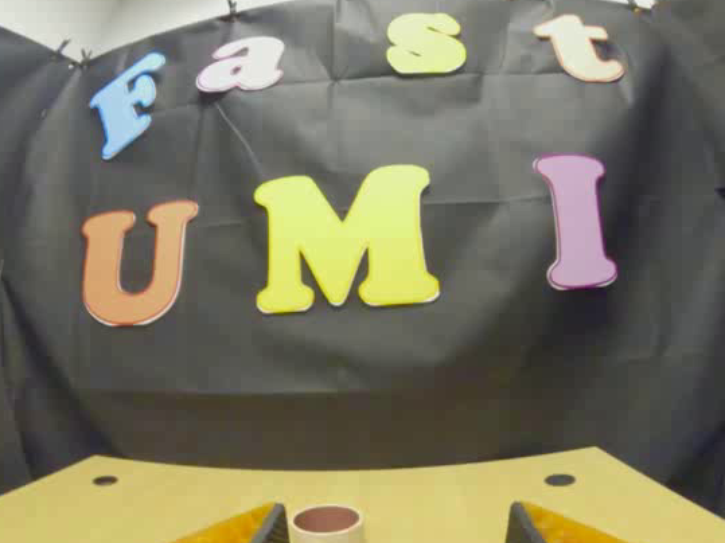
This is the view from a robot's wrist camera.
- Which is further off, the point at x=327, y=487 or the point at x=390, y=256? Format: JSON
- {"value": "point at x=390, y=256"}
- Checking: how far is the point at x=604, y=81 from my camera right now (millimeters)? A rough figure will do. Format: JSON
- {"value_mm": 809}
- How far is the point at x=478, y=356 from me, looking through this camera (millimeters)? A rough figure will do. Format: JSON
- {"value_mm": 732}
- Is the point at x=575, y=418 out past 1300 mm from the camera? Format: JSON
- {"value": false}
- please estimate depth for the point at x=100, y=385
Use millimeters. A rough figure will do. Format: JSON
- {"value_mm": 798}
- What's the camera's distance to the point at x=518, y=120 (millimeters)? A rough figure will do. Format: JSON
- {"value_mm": 839}
